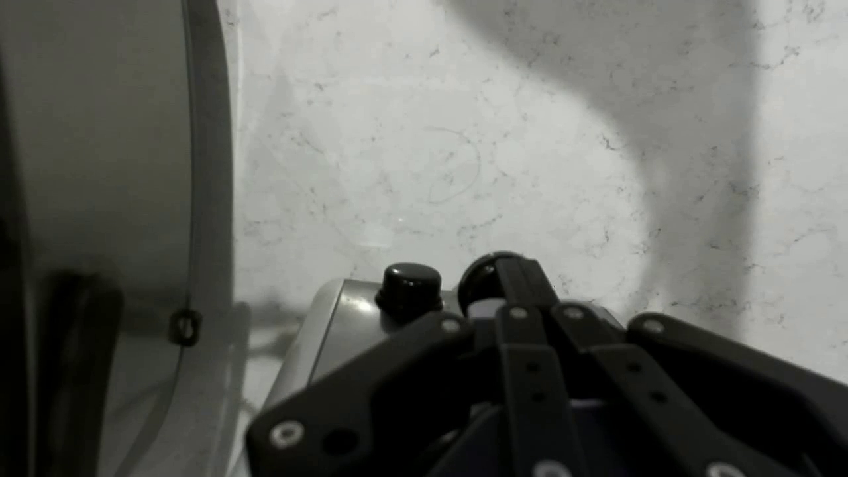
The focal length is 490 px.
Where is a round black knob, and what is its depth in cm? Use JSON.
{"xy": [407, 299], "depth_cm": 19.7}
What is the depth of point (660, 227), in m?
0.26
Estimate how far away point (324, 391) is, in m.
0.10
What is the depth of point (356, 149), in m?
0.24
